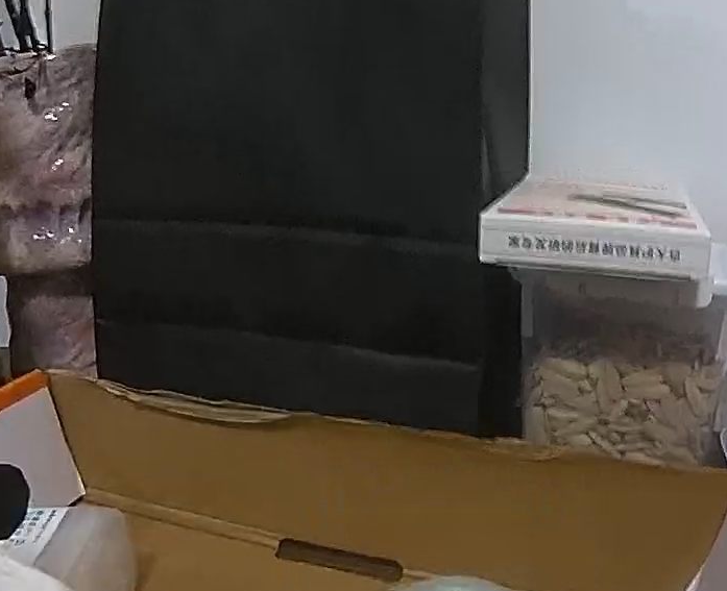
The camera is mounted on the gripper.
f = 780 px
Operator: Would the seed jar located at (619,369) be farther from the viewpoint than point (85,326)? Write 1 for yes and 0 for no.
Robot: 0
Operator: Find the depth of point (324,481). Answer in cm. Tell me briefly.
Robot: Roughly 31.5 cm.
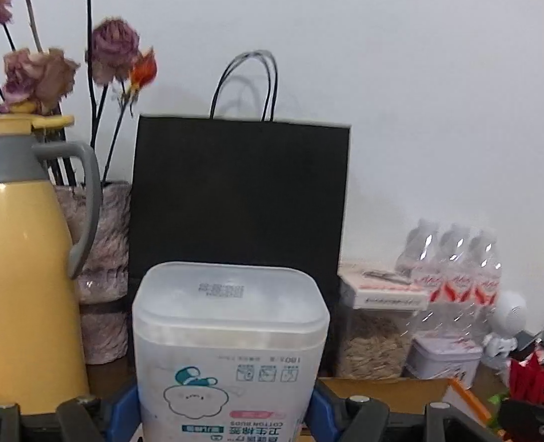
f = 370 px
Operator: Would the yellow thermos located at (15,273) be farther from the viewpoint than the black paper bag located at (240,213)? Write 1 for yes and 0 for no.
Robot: 0
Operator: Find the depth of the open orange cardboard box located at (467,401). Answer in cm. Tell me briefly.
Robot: Roughly 30.6 cm.
